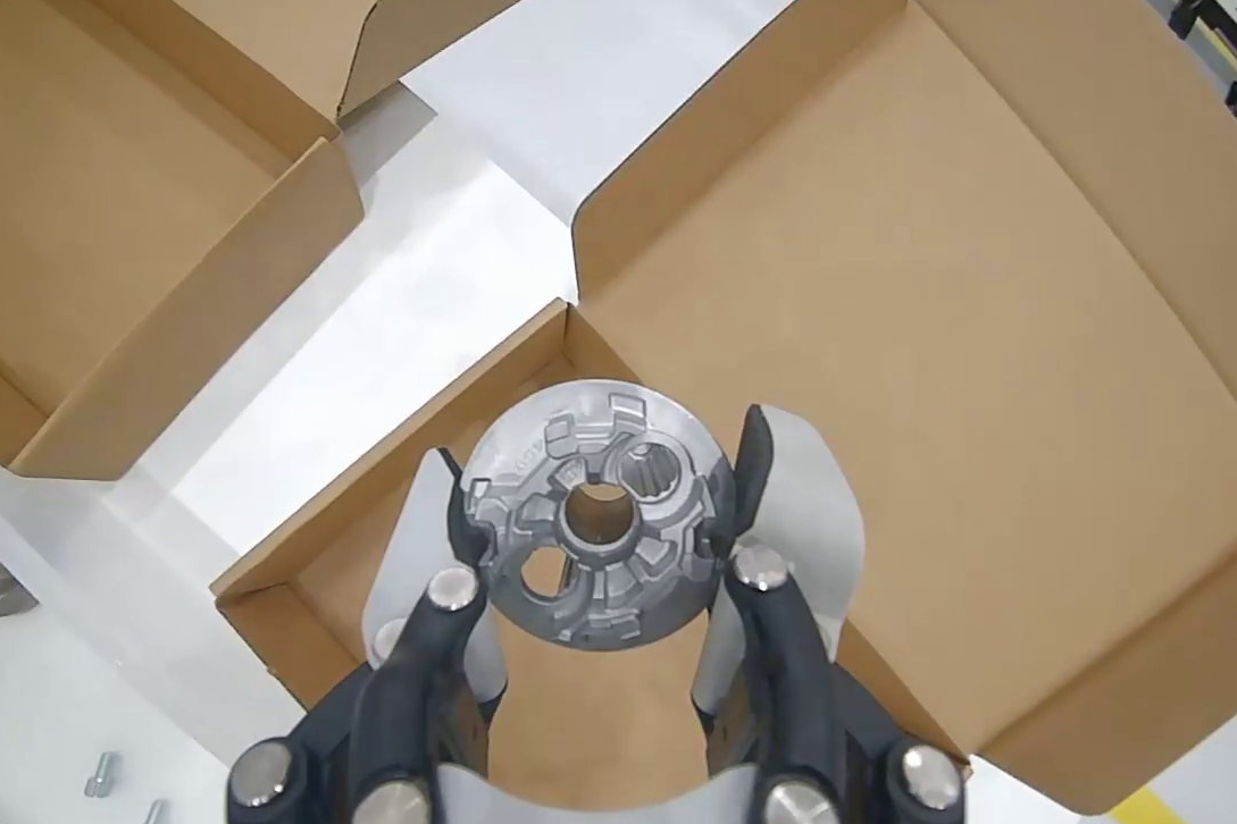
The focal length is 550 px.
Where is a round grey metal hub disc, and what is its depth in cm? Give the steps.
Pixel: (600, 529)
Edges: (567, 384), (643, 643)
Apparent span = √((643 - 567)² + (643 - 384)²) = 270 px
True span ≈ 5.7 cm
Distance from the camera = focal length · true span / apparent span = 550 · 5.7 / 270 = 11.6 cm
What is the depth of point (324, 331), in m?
0.313
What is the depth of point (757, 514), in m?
0.097
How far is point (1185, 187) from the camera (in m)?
0.203
